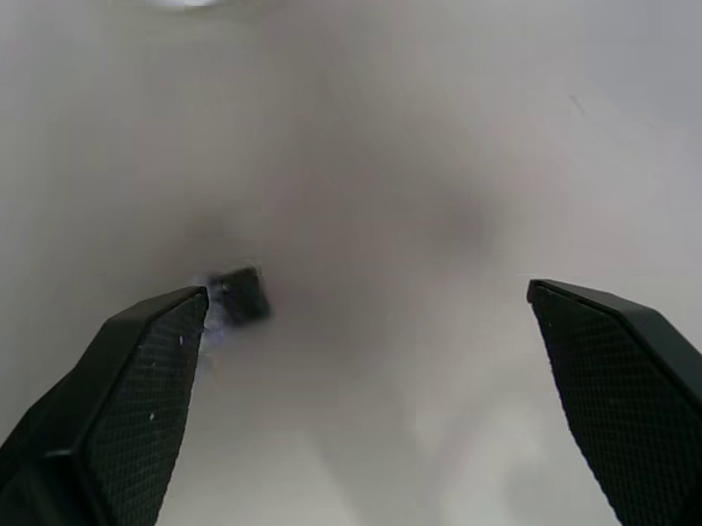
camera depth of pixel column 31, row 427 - 2.2 in
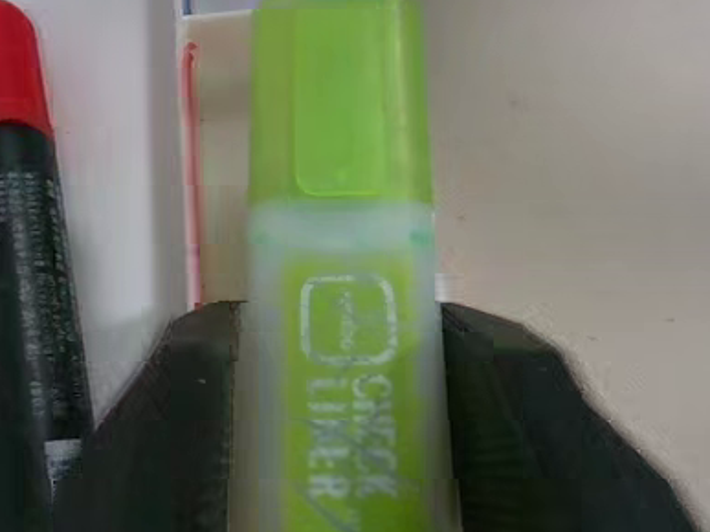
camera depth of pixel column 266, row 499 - 3.3 in
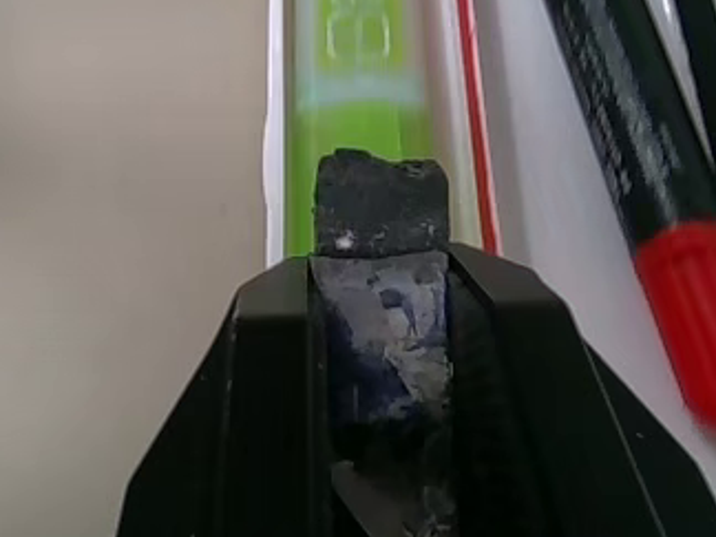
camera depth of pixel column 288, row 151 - 6.6 in
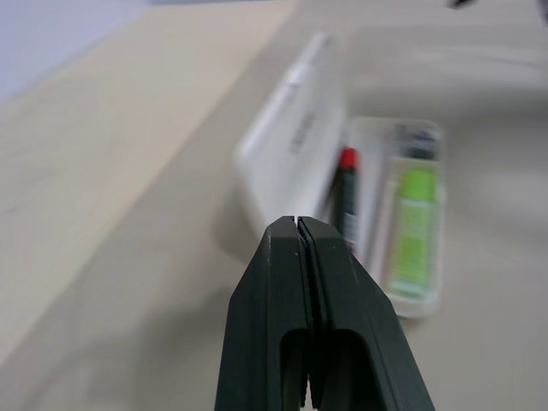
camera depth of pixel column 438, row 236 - 9.0 in
